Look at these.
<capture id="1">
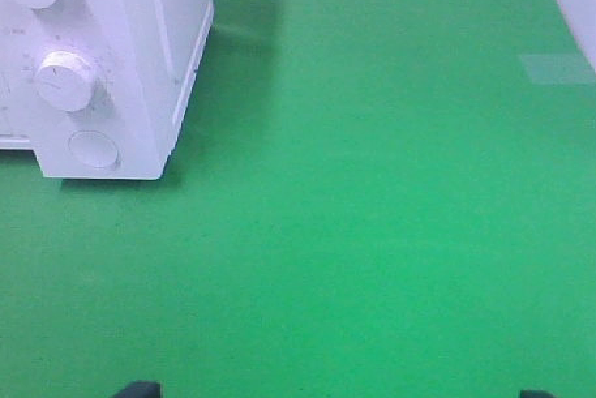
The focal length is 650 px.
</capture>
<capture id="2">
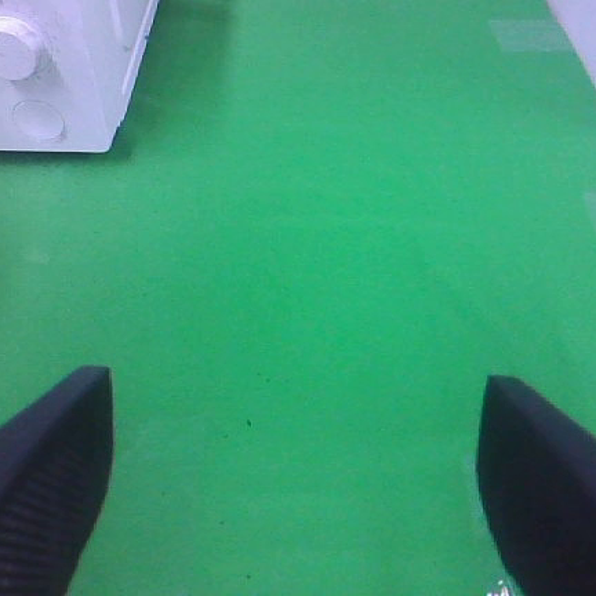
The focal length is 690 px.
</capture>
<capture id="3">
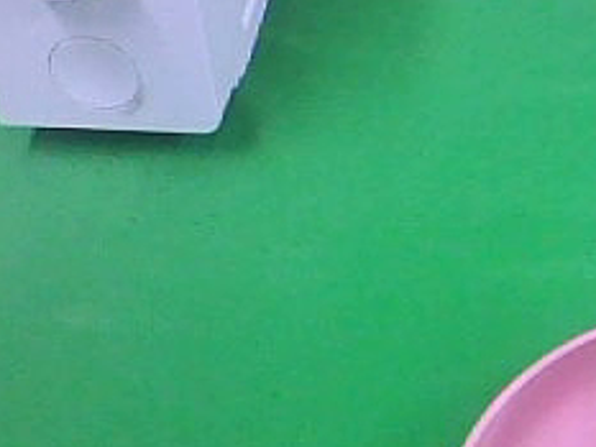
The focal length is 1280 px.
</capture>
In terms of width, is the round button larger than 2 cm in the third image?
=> Yes.
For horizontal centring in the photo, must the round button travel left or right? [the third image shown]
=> Right.
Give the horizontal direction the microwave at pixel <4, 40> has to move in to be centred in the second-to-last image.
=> Right.
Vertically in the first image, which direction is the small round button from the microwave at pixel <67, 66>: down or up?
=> Down.
